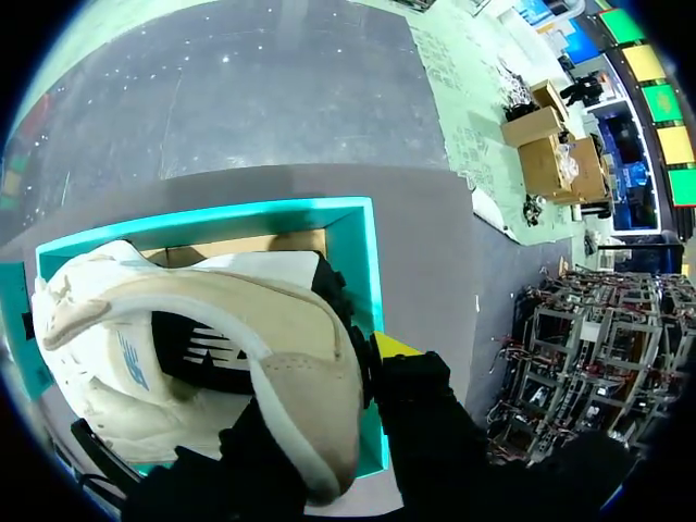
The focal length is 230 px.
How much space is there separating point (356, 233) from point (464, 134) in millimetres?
1691

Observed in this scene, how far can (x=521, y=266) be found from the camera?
64.47 inches

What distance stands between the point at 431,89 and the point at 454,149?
0.499 metres

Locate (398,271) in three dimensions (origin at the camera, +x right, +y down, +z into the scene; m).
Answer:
(0.067, 0.031, 0.335)

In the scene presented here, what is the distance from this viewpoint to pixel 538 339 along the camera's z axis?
1298mm

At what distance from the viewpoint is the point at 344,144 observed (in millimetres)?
1110

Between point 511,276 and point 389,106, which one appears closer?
point 389,106

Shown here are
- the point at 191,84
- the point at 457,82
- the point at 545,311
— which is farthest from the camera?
the point at 457,82

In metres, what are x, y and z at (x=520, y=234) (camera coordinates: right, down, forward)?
(1.449, -0.135, 1.612)

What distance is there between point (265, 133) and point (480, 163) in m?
1.453

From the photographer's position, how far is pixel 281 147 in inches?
39.60

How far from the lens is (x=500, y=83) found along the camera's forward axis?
166.3 centimetres

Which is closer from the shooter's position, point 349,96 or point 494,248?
point 349,96

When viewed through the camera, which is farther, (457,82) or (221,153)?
(457,82)

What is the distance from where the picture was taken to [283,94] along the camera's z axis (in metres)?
0.994

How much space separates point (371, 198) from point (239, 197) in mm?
179

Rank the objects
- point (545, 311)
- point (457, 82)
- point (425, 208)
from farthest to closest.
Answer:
point (457, 82) → point (545, 311) → point (425, 208)

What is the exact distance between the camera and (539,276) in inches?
70.28

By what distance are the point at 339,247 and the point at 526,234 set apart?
2.145 meters

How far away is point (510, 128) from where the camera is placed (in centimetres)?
151.3

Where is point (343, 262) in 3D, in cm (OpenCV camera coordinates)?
(-1.0, 1.2, 22.7)

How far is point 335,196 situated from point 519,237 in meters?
1.950

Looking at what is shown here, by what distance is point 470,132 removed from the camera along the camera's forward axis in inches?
55.93
